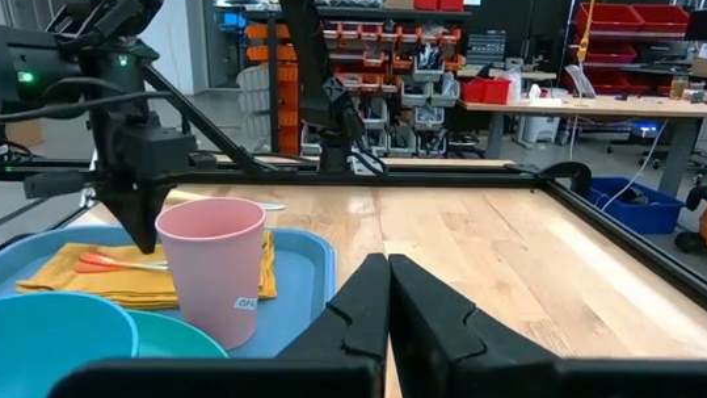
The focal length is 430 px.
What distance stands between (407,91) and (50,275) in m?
1.871

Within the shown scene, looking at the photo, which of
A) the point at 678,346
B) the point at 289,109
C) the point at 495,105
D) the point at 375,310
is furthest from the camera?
the point at 289,109

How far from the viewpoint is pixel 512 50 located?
3.579 metres

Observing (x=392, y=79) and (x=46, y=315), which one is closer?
(x=46, y=315)

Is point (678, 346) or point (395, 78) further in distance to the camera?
point (395, 78)

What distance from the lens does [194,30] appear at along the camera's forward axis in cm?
434.6

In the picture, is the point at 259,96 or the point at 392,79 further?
the point at 259,96

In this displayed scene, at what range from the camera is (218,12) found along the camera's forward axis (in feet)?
14.042

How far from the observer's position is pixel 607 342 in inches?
14.02

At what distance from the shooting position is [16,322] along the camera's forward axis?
24.7cm

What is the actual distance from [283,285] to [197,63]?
4582mm

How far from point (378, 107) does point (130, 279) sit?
6.069 ft

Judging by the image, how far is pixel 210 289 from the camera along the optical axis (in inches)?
11.89

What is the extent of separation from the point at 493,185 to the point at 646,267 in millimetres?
266

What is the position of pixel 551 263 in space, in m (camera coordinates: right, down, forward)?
(0.221, 0.072, 0.477)

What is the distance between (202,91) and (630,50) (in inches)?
160.01

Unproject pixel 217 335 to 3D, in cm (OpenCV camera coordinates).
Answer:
(-10.5, 10.5, 32.2)

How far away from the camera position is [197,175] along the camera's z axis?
68.3cm

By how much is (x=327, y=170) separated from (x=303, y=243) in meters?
0.260

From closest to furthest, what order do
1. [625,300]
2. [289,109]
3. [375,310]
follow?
[375,310]
[625,300]
[289,109]

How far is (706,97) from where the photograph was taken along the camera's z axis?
244.7 cm

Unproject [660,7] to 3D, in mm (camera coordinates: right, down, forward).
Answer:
(2504, -1564, 3492)

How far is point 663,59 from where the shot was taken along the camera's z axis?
3494 mm
